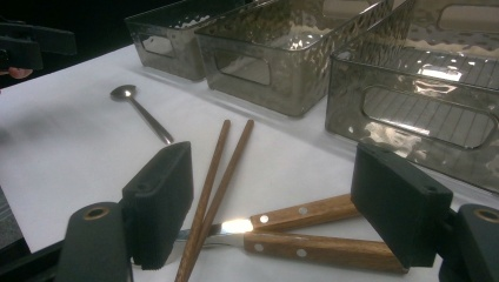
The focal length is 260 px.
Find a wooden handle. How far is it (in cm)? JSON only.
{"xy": [358, 254], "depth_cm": 14.8}
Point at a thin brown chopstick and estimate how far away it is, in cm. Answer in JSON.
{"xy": [241, 142], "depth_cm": 25.1}
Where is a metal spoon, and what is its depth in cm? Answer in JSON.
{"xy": [124, 93], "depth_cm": 36.5}
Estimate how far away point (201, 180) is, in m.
0.225
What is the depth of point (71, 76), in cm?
44.2
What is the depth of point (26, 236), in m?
0.196
